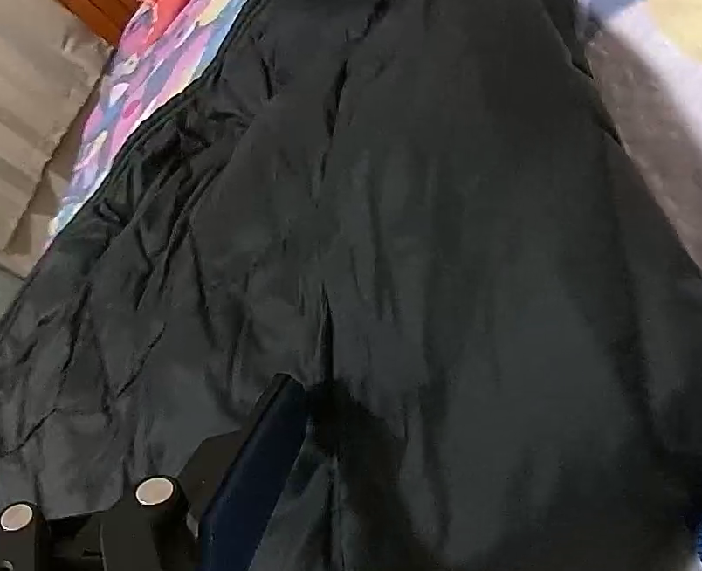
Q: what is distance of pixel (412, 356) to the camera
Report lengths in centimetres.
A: about 11 centimetres
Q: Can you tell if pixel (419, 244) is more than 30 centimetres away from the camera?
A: no
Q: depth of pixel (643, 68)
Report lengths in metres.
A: about 0.12 metres
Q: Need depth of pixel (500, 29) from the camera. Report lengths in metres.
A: about 0.12 metres
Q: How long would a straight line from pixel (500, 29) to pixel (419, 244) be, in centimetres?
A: about 6 centimetres
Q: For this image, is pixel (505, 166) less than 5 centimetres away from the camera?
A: no
